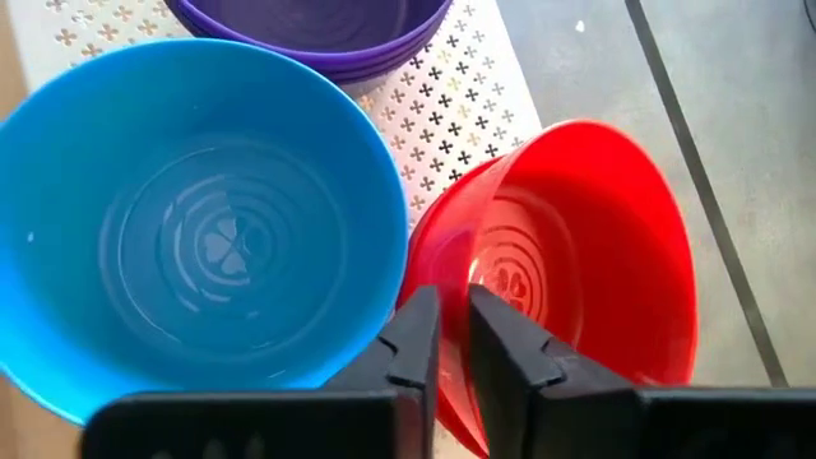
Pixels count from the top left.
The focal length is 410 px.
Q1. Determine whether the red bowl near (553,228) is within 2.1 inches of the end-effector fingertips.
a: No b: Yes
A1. a

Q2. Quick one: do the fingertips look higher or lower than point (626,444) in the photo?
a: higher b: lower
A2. a

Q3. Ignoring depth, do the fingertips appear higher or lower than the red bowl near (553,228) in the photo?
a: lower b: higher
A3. a

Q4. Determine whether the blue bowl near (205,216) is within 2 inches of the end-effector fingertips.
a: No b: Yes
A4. a

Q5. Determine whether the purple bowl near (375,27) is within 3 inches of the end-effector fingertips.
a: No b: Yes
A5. a

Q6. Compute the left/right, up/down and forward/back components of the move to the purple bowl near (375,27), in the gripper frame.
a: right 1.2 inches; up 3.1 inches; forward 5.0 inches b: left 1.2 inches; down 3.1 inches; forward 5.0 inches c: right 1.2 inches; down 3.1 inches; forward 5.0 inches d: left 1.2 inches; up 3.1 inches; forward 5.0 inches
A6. d

